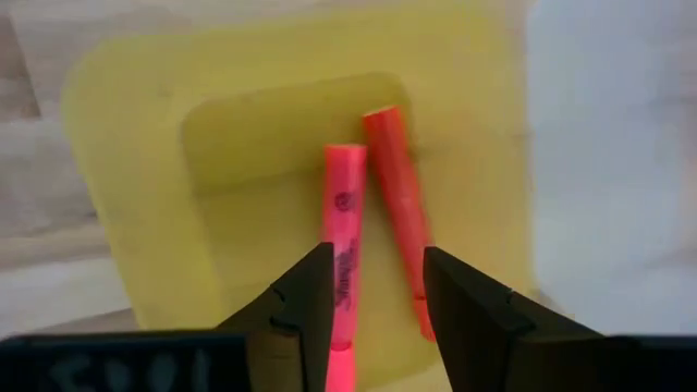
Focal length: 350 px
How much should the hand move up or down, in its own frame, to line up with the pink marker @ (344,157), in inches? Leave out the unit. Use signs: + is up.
0.8
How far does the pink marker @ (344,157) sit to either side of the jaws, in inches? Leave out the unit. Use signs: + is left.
0.5
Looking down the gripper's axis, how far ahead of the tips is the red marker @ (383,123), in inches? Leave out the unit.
2.5
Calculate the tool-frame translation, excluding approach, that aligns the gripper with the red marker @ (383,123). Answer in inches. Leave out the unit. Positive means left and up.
[-0.2, 1.3]
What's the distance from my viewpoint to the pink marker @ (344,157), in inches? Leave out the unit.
5.9
